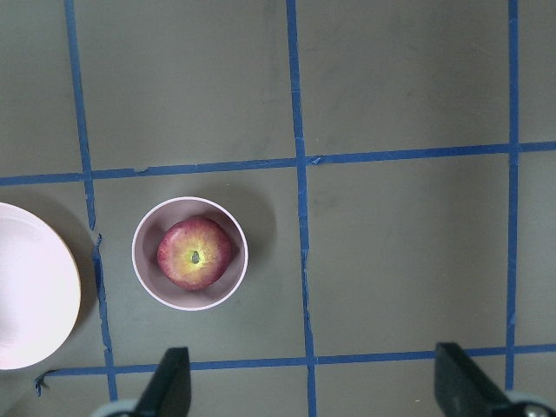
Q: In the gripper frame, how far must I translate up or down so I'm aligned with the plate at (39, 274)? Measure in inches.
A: For the arm to point straight at the plate at (39, 274), its up/down shift in the tool frame is 1.9 inches down.
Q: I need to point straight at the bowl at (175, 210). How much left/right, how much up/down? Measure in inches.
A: That's 5.0 inches to the left and 1.1 inches up.
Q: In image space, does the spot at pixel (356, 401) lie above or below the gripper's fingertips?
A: The spot at pixel (356, 401) appears below the gripper's fingertips in the picture.
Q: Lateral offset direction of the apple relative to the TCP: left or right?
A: Confirmed: left.
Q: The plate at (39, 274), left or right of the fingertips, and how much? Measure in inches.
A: Close to 11.6 inches to the left.
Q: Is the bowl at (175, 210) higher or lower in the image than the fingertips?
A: The bowl at (175, 210) is higher in the image.
